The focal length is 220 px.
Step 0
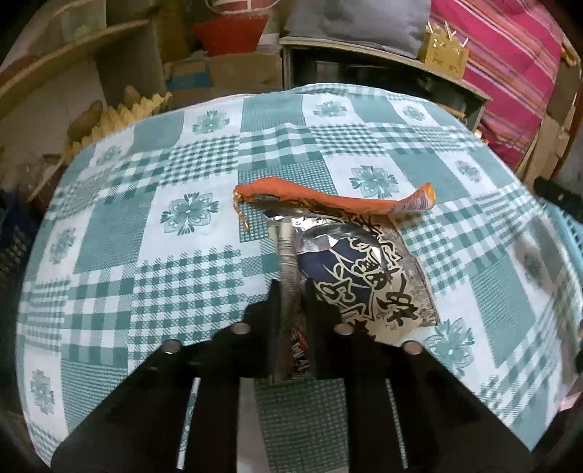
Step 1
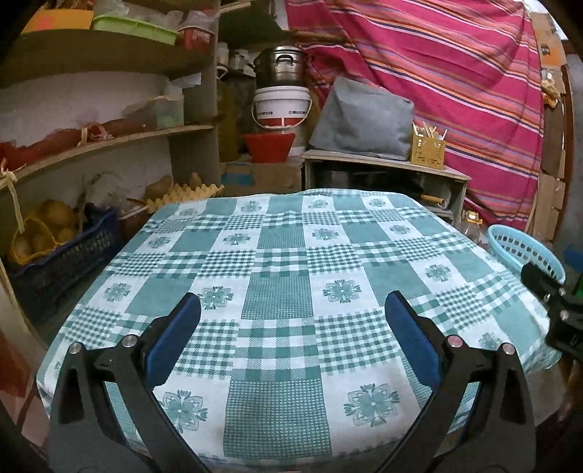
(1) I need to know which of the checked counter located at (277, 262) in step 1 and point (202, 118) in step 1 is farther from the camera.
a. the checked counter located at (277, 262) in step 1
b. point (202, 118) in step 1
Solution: b.
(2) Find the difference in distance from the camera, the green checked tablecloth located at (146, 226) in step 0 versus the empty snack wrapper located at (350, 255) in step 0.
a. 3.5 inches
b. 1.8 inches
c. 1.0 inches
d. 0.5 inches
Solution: c.
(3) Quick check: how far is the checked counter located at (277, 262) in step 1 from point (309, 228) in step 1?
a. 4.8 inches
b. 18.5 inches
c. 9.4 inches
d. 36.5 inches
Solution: a.
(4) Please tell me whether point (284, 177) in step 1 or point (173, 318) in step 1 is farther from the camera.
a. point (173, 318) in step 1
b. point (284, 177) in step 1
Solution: b.
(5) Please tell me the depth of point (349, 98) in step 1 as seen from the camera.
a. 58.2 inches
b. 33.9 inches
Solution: b.
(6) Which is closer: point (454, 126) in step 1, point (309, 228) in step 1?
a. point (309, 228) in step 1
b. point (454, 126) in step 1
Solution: a.
